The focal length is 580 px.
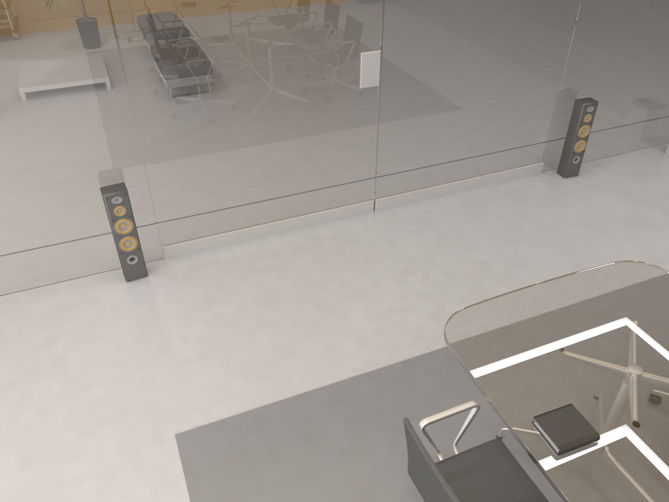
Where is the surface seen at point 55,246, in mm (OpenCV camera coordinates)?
(-1878, -33, 3895)

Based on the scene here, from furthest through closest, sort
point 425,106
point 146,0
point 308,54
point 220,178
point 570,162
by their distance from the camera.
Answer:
point 570,162
point 425,106
point 220,178
point 308,54
point 146,0

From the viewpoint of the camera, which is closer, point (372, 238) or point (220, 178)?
point (220, 178)

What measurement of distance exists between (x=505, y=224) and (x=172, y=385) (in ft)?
9.30

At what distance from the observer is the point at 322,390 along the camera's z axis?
3269 millimetres

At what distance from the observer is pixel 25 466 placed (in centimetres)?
289

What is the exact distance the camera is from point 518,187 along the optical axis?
202 inches

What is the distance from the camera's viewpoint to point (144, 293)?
3957 mm

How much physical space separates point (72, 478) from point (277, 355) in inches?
49.1

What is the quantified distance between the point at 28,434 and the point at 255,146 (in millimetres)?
2236

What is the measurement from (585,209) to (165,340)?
3492 mm

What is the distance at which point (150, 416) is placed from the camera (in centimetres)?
313

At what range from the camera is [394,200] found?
4.82m

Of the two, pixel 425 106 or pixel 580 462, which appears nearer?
pixel 580 462

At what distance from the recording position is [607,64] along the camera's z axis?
494cm

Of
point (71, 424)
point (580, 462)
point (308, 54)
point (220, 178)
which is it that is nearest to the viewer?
point (580, 462)

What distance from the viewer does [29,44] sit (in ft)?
10.5

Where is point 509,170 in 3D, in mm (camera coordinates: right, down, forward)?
(1553, -711, 5150)

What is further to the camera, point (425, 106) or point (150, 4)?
point (425, 106)

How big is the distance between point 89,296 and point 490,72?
3.38m

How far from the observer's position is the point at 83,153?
3630mm

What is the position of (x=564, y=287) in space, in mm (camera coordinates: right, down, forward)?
(1142, 180, 2881)

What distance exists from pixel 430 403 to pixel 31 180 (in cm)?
276
